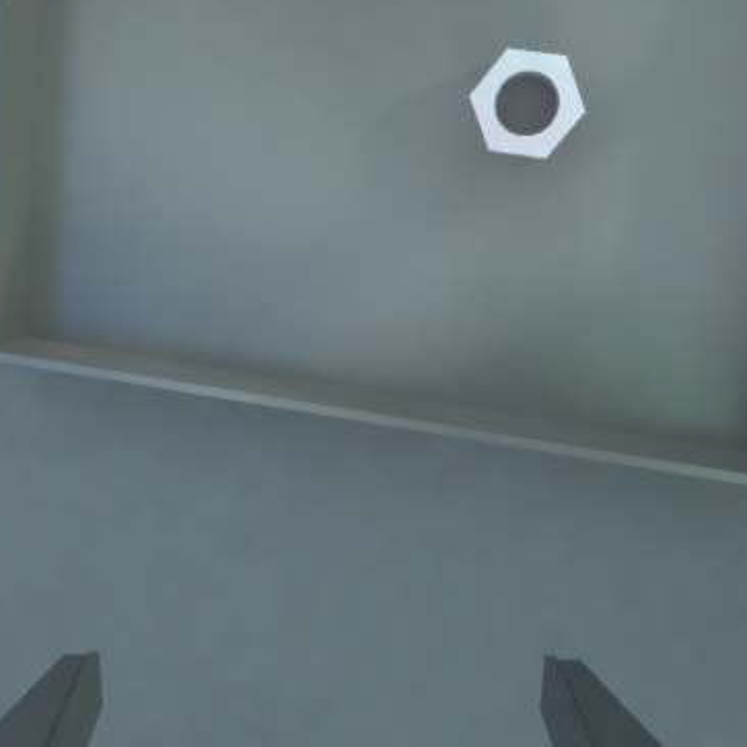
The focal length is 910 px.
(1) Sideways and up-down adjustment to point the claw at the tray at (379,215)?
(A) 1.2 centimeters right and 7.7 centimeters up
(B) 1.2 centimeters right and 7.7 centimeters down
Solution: (A) 1.2 centimeters right and 7.7 centimeters up
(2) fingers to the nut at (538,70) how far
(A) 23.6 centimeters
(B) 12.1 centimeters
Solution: (B) 12.1 centimeters
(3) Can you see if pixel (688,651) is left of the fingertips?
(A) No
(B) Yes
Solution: (A) No
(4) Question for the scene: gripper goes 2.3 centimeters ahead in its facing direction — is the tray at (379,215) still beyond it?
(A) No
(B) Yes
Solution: (B) Yes
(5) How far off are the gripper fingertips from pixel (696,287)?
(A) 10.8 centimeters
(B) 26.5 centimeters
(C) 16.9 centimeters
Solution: (A) 10.8 centimeters
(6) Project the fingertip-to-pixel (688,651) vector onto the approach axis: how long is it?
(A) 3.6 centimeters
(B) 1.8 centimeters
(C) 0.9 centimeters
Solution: (A) 3.6 centimeters
